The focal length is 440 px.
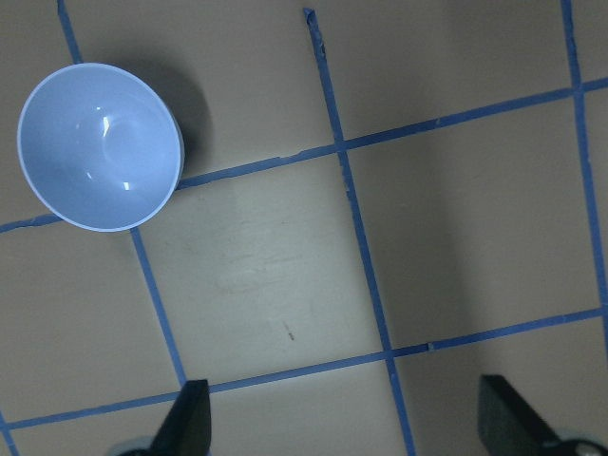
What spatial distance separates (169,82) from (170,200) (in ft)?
0.402

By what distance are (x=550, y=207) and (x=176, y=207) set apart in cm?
39.5

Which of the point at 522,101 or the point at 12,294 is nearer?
the point at 522,101

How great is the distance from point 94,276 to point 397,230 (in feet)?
1.115

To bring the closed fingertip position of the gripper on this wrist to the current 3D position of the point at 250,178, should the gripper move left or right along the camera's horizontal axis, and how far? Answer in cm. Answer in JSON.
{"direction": "left", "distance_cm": 7.2}

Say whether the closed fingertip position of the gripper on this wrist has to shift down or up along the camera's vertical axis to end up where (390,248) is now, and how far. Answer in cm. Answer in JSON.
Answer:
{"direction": "up", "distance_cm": 3.7}

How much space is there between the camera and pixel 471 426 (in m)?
0.512

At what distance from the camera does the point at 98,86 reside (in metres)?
0.415

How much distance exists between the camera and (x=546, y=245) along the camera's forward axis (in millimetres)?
466

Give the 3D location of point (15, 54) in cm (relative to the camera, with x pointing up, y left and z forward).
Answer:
(18.0, 29.8, 45.0)

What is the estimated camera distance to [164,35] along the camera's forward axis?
44.1cm

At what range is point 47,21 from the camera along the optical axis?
44.2cm

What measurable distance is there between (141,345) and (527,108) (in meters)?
0.490

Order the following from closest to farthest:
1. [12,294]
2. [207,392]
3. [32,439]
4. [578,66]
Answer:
[207,392]
[578,66]
[12,294]
[32,439]

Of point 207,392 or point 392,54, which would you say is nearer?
point 207,392

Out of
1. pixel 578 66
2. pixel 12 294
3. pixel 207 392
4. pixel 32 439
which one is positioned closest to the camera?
pixel 207 392

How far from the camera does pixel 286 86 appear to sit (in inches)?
17.57

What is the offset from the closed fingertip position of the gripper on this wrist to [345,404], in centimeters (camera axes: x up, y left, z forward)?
(-14.6, -3.3, 35.4)

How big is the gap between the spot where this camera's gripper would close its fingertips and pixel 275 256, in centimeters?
32.6

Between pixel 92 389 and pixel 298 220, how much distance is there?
0.321m

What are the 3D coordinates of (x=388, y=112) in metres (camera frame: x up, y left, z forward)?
(0.119, -0.083, 0.447)

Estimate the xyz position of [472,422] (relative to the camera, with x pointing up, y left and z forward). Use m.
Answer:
(-0.224, -0.193, 0.511)

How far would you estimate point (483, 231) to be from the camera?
0.467 metres

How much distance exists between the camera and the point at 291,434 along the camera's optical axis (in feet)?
1.722

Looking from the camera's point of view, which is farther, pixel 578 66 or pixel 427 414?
pixel 427 414

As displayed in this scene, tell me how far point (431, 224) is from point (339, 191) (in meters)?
0.104

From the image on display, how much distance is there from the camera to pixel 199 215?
1.563 ft
